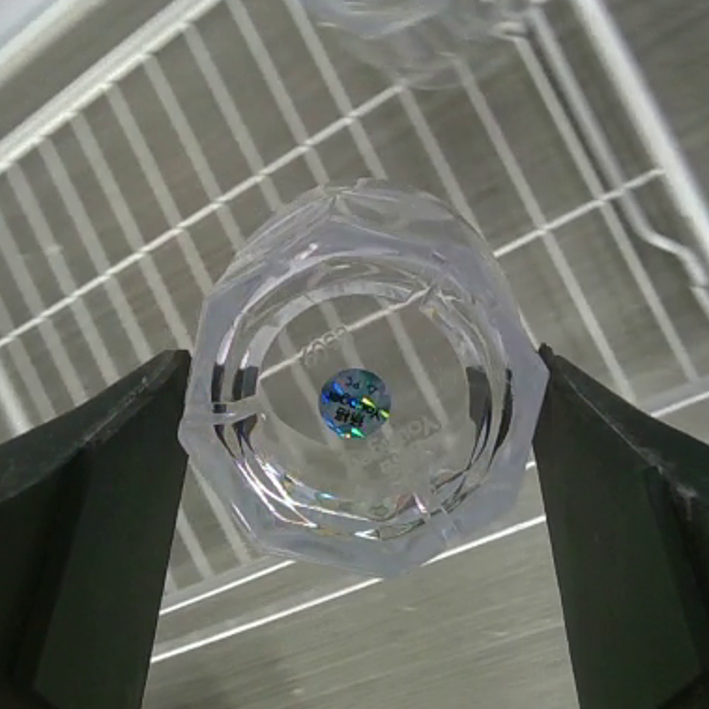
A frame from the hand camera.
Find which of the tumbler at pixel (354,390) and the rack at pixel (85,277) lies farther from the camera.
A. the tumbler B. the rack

B

